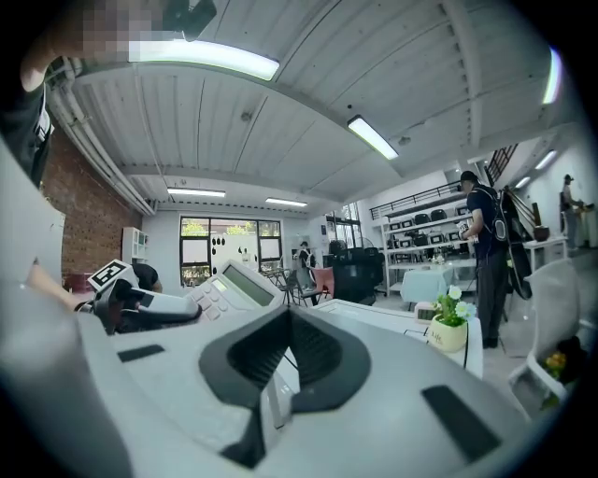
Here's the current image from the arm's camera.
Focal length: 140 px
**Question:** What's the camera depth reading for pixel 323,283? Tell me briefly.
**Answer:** Along the camera's viewing axis, pixel 323,283 is 2.62 m out.

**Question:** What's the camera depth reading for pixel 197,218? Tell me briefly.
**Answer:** Along the camera's viewing axis, pixel 197,218 is 3.84 m out.

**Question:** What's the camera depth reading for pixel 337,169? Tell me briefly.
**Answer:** Along the camera's viewing axis, pixel 337,169 is 2.70 m out.

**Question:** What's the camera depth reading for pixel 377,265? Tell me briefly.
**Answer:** Along the camera's viewing axis, pixel 377,265 is 1.10 m out.

